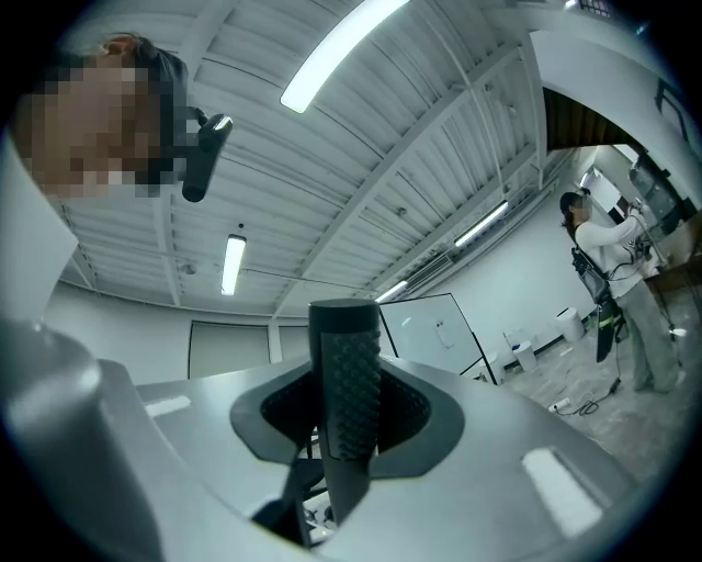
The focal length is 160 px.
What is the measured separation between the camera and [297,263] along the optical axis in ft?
8.293

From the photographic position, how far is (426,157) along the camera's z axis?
1610 mm

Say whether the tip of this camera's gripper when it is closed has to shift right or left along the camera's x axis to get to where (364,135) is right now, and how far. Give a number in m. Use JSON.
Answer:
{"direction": "right", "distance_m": 0.124}

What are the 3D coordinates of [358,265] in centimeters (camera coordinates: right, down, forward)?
(10.5, -18.9, 301.0)

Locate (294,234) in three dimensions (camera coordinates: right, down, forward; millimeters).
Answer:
(-748, -532, 2052)

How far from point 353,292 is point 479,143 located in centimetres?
355.8

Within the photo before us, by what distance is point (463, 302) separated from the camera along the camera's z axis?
11.485 feet

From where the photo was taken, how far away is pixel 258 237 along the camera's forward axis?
1901 mm

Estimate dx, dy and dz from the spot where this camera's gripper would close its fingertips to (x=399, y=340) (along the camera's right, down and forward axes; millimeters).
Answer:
(410, 502, 1221)

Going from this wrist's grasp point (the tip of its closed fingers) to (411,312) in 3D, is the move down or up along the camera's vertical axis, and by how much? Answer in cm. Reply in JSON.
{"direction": "down", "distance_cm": 31.5}

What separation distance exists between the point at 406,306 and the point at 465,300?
112.53 inches

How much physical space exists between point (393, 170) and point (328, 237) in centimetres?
108.7

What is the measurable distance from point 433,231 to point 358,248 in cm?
141.9

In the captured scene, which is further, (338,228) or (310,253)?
(310,253)

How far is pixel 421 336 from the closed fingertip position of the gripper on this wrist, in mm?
1566

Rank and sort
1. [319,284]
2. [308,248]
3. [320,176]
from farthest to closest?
1. [319,284]
2. [308,248]
3. [320,176]

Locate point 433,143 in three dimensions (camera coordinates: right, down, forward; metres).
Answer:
(0.919, -1.493, 1.470)

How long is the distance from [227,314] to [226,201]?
8.087 feet

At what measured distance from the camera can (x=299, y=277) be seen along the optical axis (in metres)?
2.569

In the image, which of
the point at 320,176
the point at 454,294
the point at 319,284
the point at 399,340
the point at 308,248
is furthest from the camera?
the point at 454,294

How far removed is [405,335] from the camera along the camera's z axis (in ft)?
4.539

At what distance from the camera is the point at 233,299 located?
274.4 centimetres

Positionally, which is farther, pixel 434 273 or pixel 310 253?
pixel 434 273

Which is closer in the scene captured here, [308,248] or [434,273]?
[308,248]

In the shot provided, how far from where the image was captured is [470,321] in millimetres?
3306

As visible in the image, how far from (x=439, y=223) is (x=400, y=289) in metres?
1.901

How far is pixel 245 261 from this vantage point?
7.024ft
